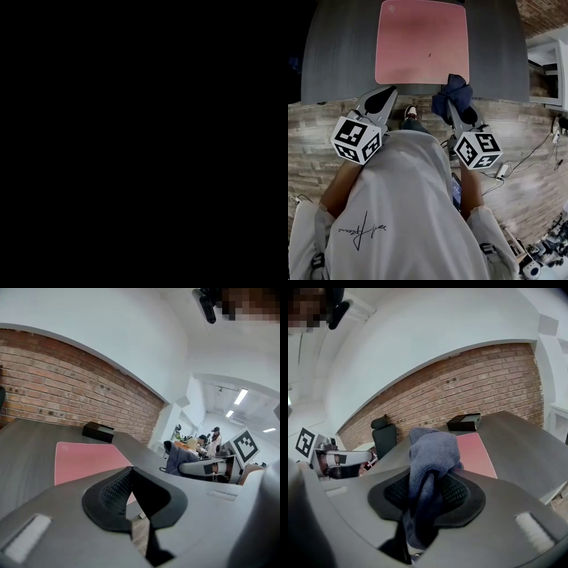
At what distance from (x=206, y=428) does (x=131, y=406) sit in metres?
5.768

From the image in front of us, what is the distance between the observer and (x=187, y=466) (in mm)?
179

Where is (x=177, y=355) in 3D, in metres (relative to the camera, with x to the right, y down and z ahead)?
(0.661, -1.214, 1.150)

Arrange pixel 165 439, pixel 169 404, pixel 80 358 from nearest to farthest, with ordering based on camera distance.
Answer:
pixel 80 358 → pixel 169 404 → pixel 165 439

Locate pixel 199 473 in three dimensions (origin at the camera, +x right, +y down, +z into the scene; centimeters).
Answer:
(12.8, 9.7, 15.6)

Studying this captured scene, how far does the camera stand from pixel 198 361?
48.12 inches

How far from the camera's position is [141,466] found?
0.525 meters

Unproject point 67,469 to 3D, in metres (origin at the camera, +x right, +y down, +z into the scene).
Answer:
(-0.289, 0.172, 0.259)

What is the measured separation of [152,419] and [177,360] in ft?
3.687

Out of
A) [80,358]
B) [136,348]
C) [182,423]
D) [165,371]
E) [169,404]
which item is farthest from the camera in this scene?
[182,423]

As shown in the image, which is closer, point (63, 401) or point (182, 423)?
point (63, 401)

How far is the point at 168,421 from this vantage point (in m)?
1.490

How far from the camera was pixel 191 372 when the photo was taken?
1.294 m

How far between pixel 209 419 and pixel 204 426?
582 millimetres

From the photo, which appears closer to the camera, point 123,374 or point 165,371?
point 123,374

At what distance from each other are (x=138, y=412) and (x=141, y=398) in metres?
0.208

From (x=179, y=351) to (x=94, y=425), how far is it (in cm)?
183.2

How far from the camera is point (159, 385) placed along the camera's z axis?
1086mm

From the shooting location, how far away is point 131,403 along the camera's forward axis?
104.9cm

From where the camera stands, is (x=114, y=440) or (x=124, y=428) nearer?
(x=114, y=440)

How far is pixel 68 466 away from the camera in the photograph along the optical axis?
27.3 cm

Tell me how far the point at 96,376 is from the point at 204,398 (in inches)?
181.22

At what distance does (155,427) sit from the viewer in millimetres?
1603
